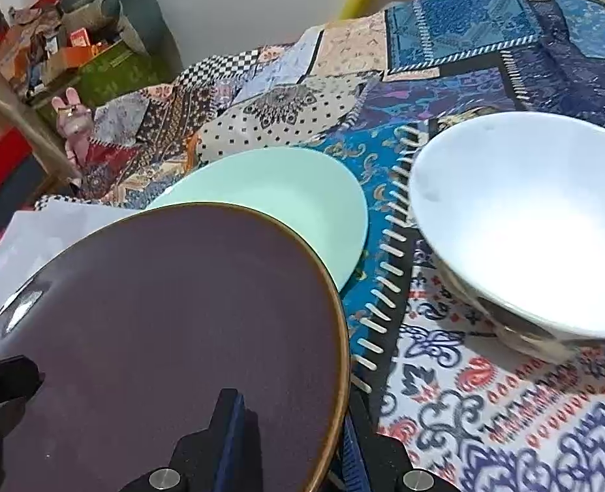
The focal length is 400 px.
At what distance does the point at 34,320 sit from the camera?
0.17m

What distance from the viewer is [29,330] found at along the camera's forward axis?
0.17 m

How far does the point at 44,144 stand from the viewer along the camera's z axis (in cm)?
138.8

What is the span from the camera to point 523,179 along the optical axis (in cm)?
19.6

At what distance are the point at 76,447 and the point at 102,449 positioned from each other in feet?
0.04

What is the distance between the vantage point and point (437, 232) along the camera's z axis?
0.16 m

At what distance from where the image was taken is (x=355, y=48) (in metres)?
0.65

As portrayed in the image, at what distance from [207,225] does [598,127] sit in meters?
0.21

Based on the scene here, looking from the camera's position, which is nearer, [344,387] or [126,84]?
[344,387]

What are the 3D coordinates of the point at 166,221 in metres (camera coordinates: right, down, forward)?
(-0.064, -0.013, 0.185)

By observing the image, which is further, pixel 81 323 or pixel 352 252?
pixel 352 252

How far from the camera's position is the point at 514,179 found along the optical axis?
0.20m

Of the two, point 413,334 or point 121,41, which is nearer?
point 413,334

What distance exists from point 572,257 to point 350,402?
149mm

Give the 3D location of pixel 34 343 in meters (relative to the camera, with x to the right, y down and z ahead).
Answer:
(-0.132, 0.044, 0.164)

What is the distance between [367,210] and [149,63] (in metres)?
1.58

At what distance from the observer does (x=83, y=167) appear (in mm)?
876

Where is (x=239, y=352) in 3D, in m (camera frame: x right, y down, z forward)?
(-0.022, 0.037, 0.137)

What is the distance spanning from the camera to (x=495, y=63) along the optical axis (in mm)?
481

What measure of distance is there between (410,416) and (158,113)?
945 mm

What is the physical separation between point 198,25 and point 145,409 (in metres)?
1.69

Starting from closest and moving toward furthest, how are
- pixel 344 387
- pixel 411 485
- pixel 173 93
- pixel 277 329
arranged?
1. pixel 411 485
2. pixel 344 387
3. pixel 277 329
4. pixel 173 93

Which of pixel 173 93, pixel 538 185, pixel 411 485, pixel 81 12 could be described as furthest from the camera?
pixel 81 12
